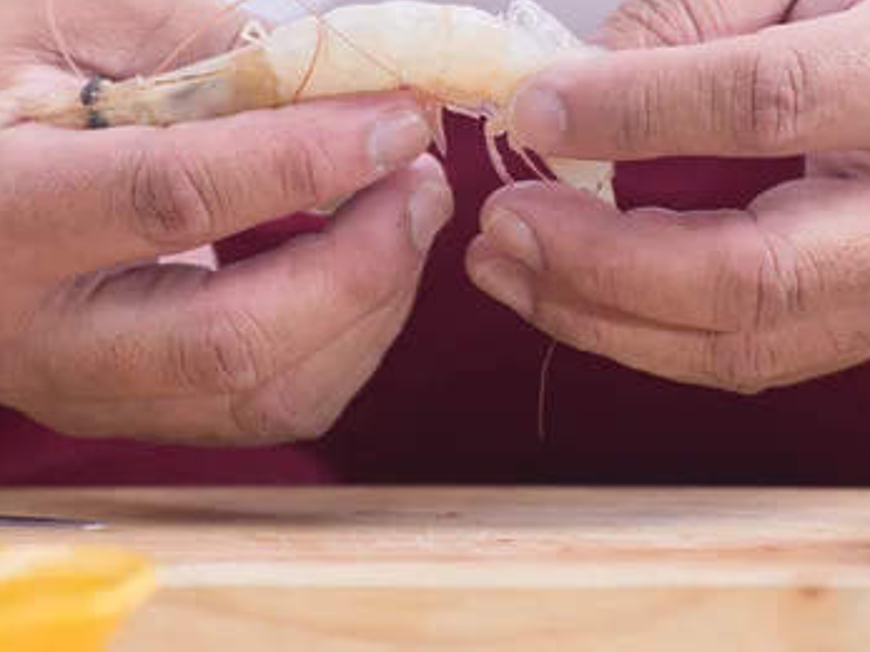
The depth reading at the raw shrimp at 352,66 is 0.55 metres.
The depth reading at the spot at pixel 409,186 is 0.57 metres.
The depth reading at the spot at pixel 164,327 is 0.55 metres.
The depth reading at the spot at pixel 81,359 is 0.56 metres.
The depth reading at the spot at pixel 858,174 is 0.57 metres.
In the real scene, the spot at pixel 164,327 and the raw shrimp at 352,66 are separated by 0.06 metres, point to point.
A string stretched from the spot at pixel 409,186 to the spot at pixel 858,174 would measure 0.09 metres.
